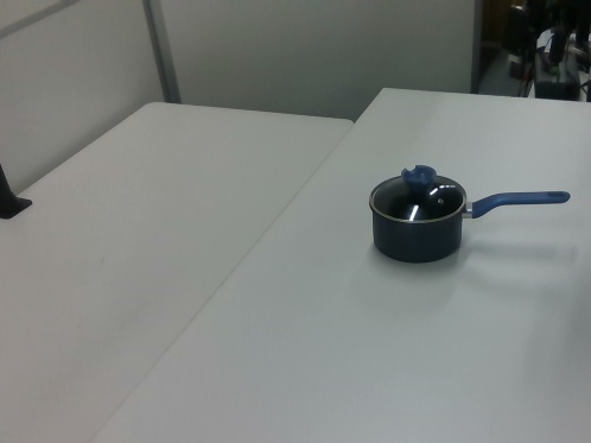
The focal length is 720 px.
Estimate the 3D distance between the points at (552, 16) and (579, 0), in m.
0.074
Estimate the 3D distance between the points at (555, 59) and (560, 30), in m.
0.044
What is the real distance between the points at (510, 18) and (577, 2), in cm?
12.8
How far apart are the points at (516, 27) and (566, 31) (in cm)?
11.8
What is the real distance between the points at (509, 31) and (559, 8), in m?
0.085
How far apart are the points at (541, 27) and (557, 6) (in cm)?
4.2
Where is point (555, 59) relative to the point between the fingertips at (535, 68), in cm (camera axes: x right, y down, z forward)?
3.6, -1.8, 1.8
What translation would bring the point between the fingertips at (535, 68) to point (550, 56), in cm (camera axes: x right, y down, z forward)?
2.8, -2.5, 2.3
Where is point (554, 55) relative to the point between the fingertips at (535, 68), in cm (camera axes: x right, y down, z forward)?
3.3, -2.5, 1.6
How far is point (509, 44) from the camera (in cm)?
101.3
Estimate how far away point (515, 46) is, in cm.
100.4
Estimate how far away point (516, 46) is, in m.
1.003
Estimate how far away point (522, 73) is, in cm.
104.5
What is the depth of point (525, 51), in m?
1.021
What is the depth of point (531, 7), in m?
0.999
